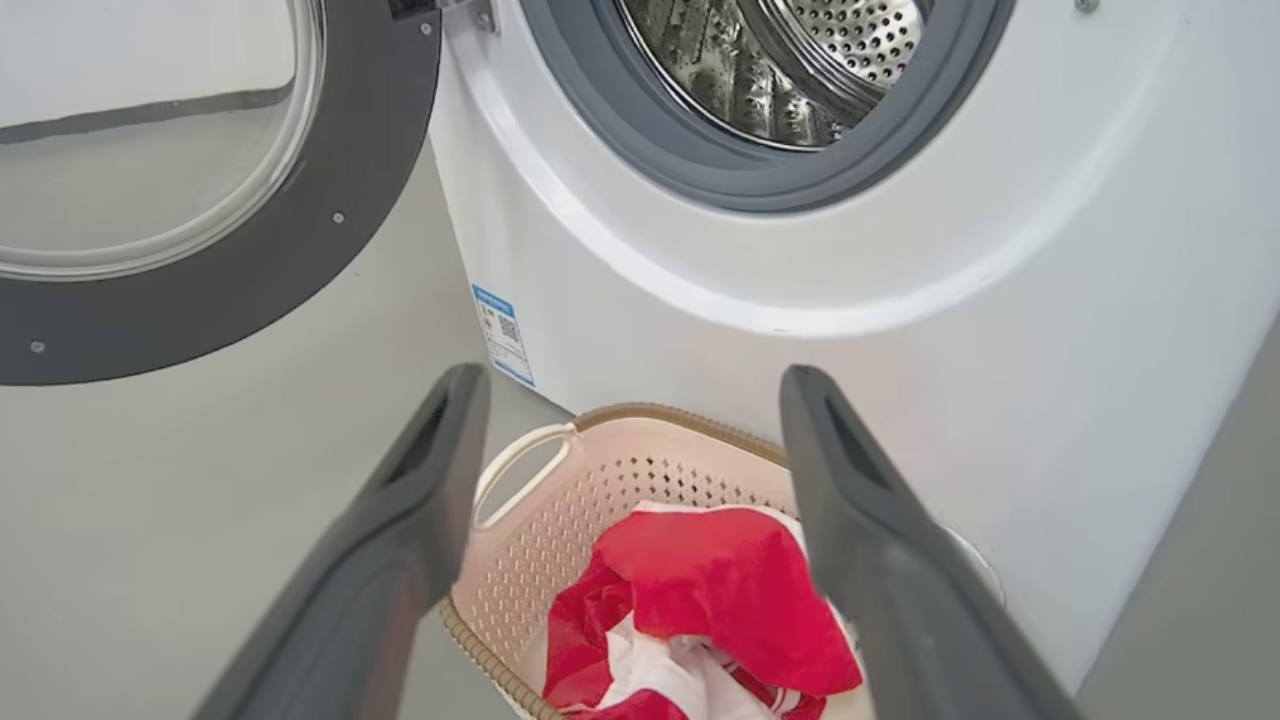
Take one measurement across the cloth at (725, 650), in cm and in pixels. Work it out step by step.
Real span ≈ 19.3 cm
Edge pixels: (590, 561), (821, 714)
Span in the image = √((821 − 590)² + (714 − 561)²) = 277 px
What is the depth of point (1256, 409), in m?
0.661
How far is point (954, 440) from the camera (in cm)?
42.4
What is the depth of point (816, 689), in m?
0.419
